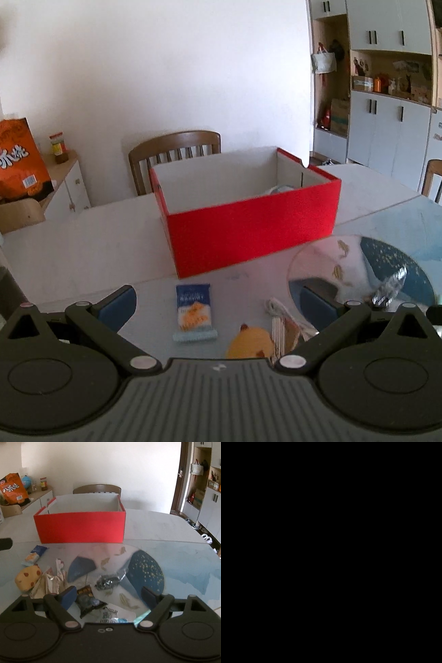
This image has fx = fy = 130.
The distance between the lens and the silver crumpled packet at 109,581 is 24.2 cm.
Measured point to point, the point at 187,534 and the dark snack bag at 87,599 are 49.8 cm apart.
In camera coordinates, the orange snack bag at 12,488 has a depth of 53.6 cm.
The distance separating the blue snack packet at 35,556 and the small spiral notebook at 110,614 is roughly 26.7 cm.
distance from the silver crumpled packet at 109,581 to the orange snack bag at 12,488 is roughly 81.3 cm
